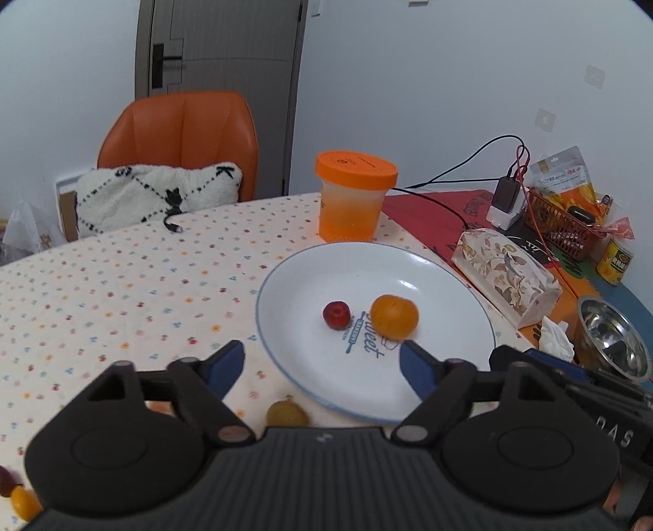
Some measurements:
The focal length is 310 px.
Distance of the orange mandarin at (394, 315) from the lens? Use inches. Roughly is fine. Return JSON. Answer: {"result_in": 9}
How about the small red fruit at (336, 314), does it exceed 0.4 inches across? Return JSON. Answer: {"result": true}
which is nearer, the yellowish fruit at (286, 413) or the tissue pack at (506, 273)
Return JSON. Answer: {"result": "yellowish fruit"}
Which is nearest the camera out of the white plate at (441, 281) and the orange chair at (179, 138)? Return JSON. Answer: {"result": "white plate"}
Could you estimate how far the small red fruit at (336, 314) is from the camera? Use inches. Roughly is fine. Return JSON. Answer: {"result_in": 10}
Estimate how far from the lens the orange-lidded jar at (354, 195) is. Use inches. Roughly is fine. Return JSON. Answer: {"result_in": 13}
